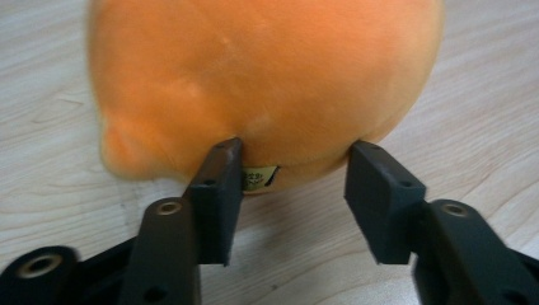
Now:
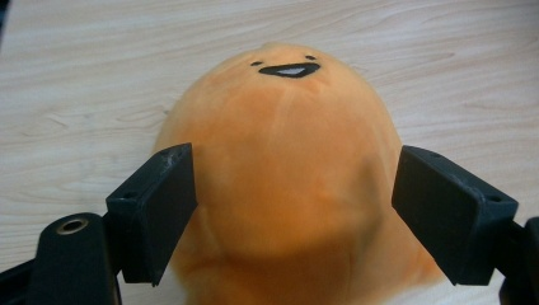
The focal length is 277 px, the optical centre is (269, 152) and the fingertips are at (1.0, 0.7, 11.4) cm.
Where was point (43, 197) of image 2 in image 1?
[74, 185]
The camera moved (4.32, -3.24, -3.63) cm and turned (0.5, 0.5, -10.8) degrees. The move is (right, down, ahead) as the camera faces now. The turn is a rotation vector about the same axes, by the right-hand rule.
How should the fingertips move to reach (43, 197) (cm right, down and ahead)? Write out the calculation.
Same point in image 1: (74, 185)
Lens distortion: small
With the camera's turn undone = (74, 185) rotated by (-0.5, -0.5, 10.8) degrees = (67, 150)
Shift in y = 150 − 197 = -47 px
Pixels from centre = 150 − 152 = -2 px
Depth = (focal length × move down − pixels from centre × move ahead) ÷ shift = (277 × (-3.24) − (-2) × (-3.63)) ÷ (-47) = (-897.48 − 7.26) ÷ (-47) = -904.74 ÷ (-47) = 19.2 cm
Right of the camera = (x − centre x) × depth ÷ focal length = (43 − 269) × 19.2 ÷ 277 = -15.7 cm
Down from the camera = (y − centre y) × depth ÷ focal length = (197 − 152) × 19.2 ÷ 277 = 3.1 cm
Offset = (right, down, depth) − fingertips = (-15.7, 3.1, 19.2) − (1.0, 0.7, 11.4) = (-16.7, 2.4, 7.8) cm
Between the fingers? no
